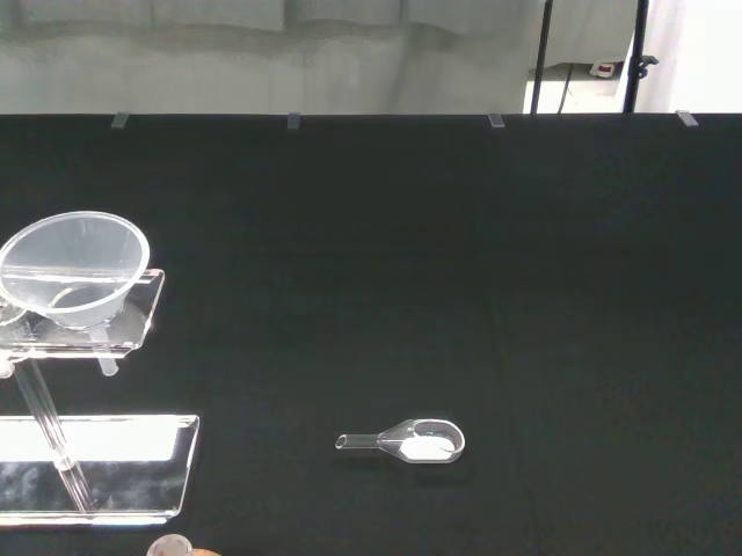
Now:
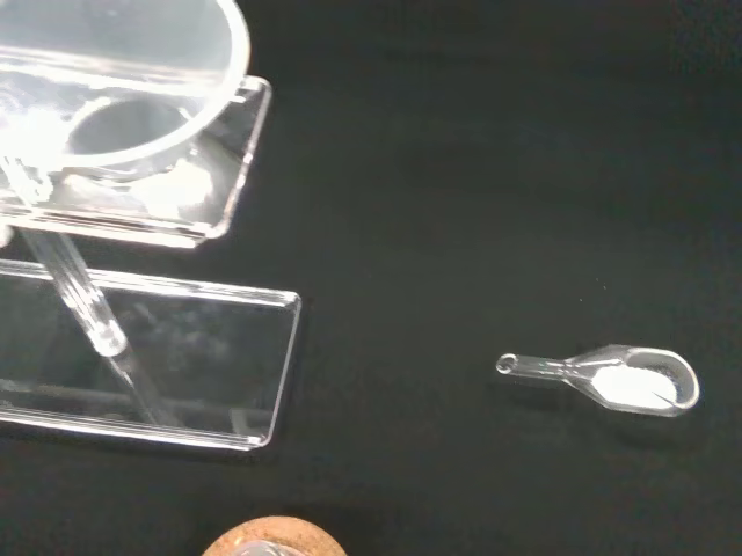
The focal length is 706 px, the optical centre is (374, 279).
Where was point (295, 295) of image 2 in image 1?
[195, 417]
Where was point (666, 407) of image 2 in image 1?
[447, 457]
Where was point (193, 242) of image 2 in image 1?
[123, 355]
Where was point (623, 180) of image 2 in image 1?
[419, 320]
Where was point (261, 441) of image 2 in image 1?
[174, 513]
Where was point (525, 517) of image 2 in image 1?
[356, 537]
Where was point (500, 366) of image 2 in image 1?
[337, 444]
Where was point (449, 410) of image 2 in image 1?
[304, 478]
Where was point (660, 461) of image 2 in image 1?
[444, 492]
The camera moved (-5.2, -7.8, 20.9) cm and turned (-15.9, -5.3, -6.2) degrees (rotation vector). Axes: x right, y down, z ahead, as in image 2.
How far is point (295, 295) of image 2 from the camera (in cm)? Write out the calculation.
Same point in image 1: (195, 417)
Lens distortion: small
Corrected for the turn = (195, 417) rotated by (15.9, 5.3, 6.2) degrees = (262, 203)
Disparity in y = 203 - 295 = -92 px
Pixels from centre = 203 - 279 = -76 px
Depth = (focal length * move down - pixels from centre * move ahead) / disparity = (706 * (-7.8) - (-76) * 20.9) / (-92) = (-5506.8 - (-1588.4)) / (-92) = -3918.4 / (-92) = 42.6 cm
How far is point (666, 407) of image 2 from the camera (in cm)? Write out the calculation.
Same point in image 1: (447, 457)
Lens distortion: small
Corrected for the turn = (447, 457) rotated by (15.9, 5.3, 6.2) degrees = (502, 269)
Disparity in x = 502 - 666 = -164 px
Pixels from centre = 502 - 374 = 128 px
Depth = (focal length * move right - pixels from centre * move ahead) / disparity = (706 * (-5.2) - 128 * 20.9) / (-164) = (-3671.2 - 2675.2) / (-164) = -6346.4 / (-164) = 38.7 cm
